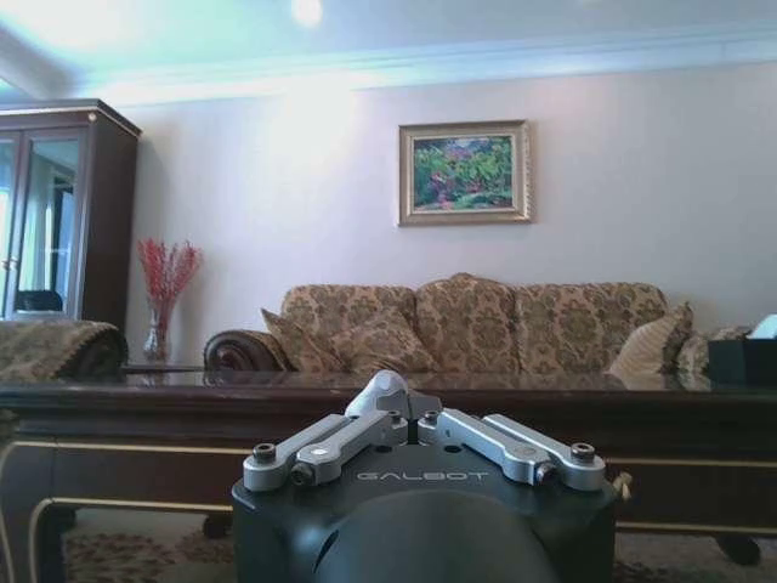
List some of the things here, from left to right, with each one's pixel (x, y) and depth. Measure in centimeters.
1. patterned cushion: [47, 350], 149.7 cm
2. dark wooden cabinet: [67, 168], 285.6 cm
3. clear glass vase: [156, 347], 283.3 cm
4. red dried flowers: [166, 272], 294.1 cm
5. patterned cushion: [305, 352], 213.4 cm
6. patterned cushion: [324, 311], 260.8 cm
7. patterned cushion: [385, 341], 234.5 cm
8. gold framed painting: [455, 173], 293.6 cm
9. patterned cushion: [465, 322], 251.3 cm
10. brown floral sofa: [469, 323], 250.8 cm
11. patterned cushion: [573, 328], 240.5 cm
12. striped beige pillow: [653, 347], 196.9 cm
13. patterned cushion: [693, 357], 181.7 cm
14. dark wooden side table: [704, 462], 69.2 cm
15. black tissue box: [737, 361], 89.2 cm

